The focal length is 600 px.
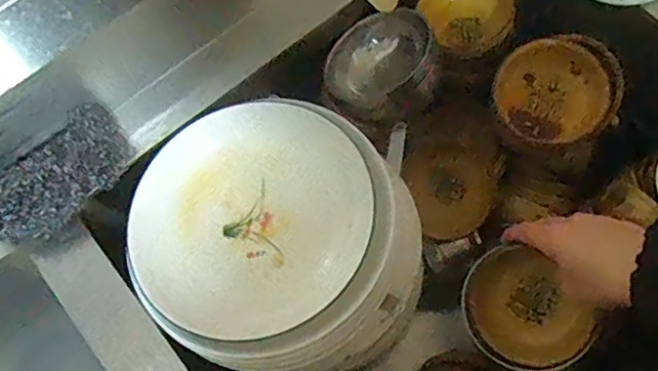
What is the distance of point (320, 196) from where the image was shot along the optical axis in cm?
50.3

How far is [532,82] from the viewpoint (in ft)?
1.89

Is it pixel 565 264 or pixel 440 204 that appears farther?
pixel 440 204

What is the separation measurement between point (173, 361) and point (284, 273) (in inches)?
4.32

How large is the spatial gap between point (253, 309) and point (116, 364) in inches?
4.51

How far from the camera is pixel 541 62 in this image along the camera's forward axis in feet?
1.88

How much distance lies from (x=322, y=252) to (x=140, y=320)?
0.15 m

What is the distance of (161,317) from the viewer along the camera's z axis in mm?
471

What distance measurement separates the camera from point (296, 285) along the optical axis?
476 millimetres

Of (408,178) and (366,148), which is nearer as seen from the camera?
(366,148)

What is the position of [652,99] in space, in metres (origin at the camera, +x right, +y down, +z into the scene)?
(0.312, -0.083, 0.574)

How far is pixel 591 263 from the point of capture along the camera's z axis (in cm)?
43.6

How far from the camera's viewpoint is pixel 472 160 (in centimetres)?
62.0

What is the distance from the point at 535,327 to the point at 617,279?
124 millimetres

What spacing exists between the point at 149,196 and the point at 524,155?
0.39 m

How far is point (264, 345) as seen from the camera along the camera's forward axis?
45.6cm

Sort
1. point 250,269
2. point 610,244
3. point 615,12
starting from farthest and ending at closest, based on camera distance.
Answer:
point 615,12
point 250,269
point 610,244

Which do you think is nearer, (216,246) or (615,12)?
(216,246)

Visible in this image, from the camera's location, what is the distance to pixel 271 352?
462mm

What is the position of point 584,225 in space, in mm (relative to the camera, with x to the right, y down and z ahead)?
(197, 31, 461)

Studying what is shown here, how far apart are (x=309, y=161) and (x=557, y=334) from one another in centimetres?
26.4

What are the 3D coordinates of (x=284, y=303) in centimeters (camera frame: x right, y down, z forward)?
(-3.5, 9.2, 46.8)

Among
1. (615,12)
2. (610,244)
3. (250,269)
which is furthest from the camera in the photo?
(615,12)
